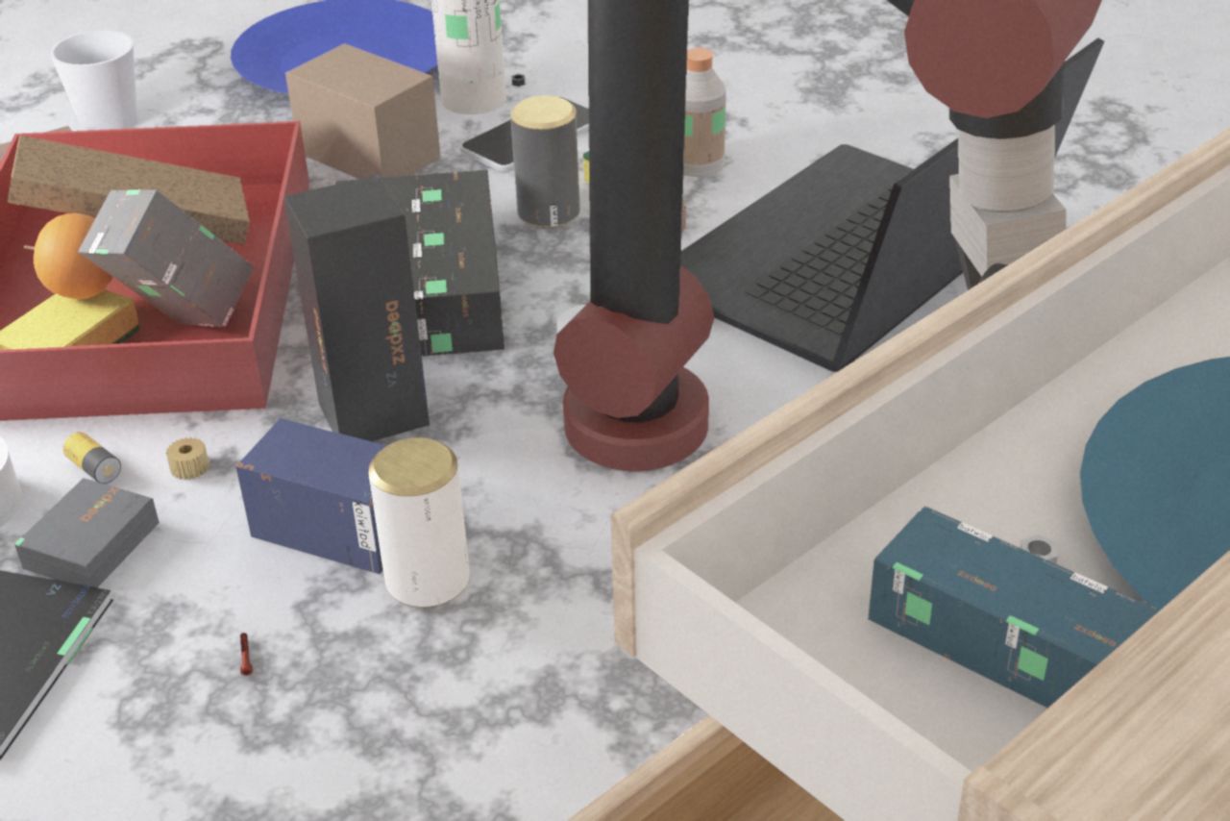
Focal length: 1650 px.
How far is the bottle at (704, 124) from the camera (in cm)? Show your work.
Actual span ≈ 13.8 cm
Edge pixels: (703, 176), (707, 49)
Span in the image = √((707 - 703)² + (176 - 49)²) = 127 px
Distance = focal length × actual span / span in the image = 1650 × 13.8 / 127 = 179.3 cm
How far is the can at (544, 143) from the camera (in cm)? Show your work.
Actual span ≈ 13.3 cm
Edge pixels: (542, 96), (548, 227)
Span in the image = √((548 - 542)² + (227 - 96)²) = 131 px
Distance = focal length × actual span / span in the image = 1650 × 13.3 / 131 = 167.5 cm
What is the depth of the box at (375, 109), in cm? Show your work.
Actual span ≈ 16.1 cm
Edge pixels: (293, 118), (434, 103)
Span in the image = √((434 - 293)² + (118 - 103)²) = 142 px
Distance = focal length × actual span / span in the image = 1650 × 16.1 / 142 = 187.1 cm
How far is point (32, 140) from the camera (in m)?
1.627
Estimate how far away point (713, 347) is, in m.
1.536
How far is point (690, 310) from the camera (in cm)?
136.7
